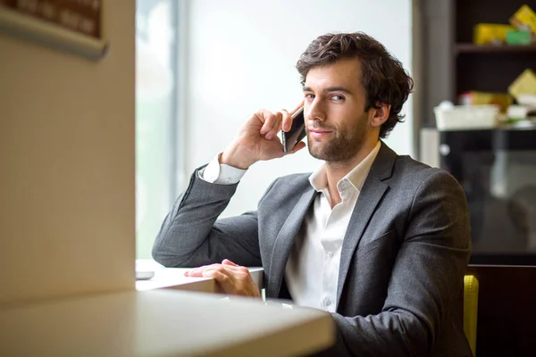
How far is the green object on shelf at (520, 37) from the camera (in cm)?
337.3
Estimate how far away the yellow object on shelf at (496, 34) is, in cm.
343.9
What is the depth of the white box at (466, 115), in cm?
311.3
